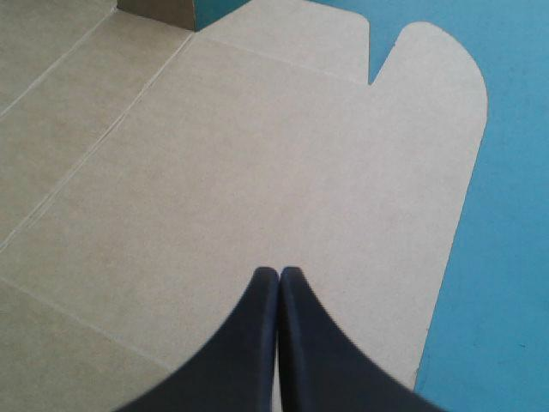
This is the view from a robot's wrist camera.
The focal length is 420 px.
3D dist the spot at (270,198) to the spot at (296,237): 4 cm
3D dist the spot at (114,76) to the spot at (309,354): 37 cm
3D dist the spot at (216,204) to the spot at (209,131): 7 cm
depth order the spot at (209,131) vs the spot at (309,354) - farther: the spot at (209,131)
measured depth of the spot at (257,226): 30 cm
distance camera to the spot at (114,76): 39 cm
